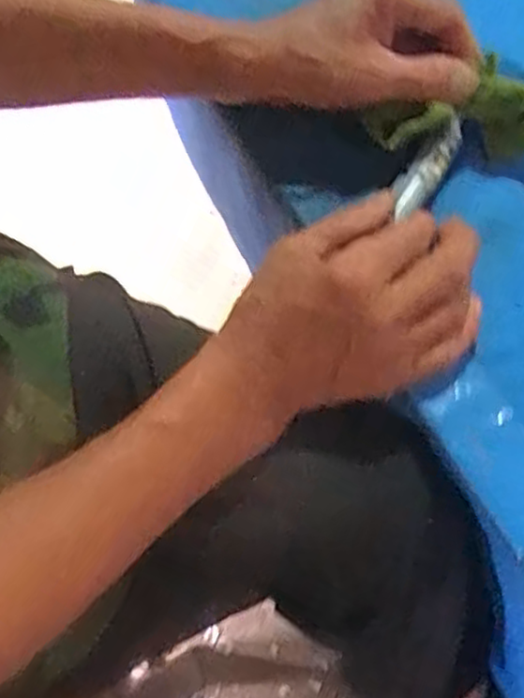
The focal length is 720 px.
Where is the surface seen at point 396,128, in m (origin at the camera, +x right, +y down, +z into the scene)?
(0.077, -0.127, 0.408)

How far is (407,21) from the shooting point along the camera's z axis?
0.394 m

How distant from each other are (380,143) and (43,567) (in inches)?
11.29

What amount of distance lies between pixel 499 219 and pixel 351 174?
9.2 cm

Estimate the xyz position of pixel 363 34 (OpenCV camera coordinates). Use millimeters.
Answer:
(57, -176, 394)

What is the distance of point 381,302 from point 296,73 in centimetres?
14.5

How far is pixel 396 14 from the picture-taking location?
1.288 feet

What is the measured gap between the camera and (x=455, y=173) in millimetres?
425

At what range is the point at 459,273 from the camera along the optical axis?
36.8 cm

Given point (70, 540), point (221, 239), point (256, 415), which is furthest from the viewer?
point (221, 239)

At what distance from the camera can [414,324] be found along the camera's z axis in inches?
14.37

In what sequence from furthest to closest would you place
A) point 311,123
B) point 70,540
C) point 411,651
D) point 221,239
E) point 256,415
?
point 221,239, point 411,651, point 311,123, point 256,415, point 70,540

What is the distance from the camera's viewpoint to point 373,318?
0.356 meters

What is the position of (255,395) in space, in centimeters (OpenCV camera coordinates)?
(-0.3, 2.4, 37.6)

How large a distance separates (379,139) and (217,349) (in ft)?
0.510

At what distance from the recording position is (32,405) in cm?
42.6

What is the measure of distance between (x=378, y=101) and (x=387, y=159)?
0.110 feet

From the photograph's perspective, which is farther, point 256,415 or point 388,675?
point 388,675

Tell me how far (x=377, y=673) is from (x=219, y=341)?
51.5 cm

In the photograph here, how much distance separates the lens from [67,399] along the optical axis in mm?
431

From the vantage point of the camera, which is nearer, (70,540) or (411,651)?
(70,540)

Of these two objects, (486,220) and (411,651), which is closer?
(486,220)

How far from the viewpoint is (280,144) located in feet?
1.406
